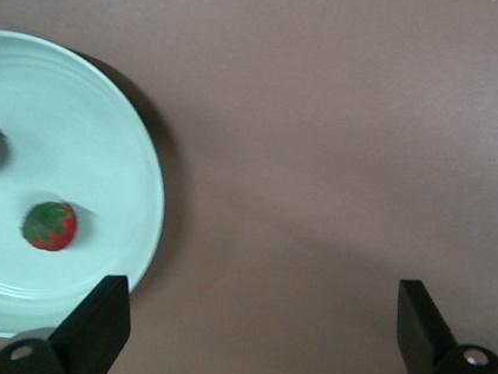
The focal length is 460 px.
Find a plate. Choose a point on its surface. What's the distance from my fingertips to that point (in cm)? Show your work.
Where the fingertips would meet: at (264, 305), depth: about 16.4 cm
Plate: at (141, 185), depth: about 30.2 cm
Ahead = object depth - fingertip depth = 30.2 - 16.4 = 13.8 cm
Right of the fingertips: about -9.0 cm
Down from the fingertips: about -2.7 cm
Total distance = sqrt(ahead^2 + right^2 + down^2) = sqrt(13.8^2 + (-9.0)^2 + (-2.7)^2) = 16.7 cm
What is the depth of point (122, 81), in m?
0.300
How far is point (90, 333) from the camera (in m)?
0.122
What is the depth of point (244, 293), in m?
0.324
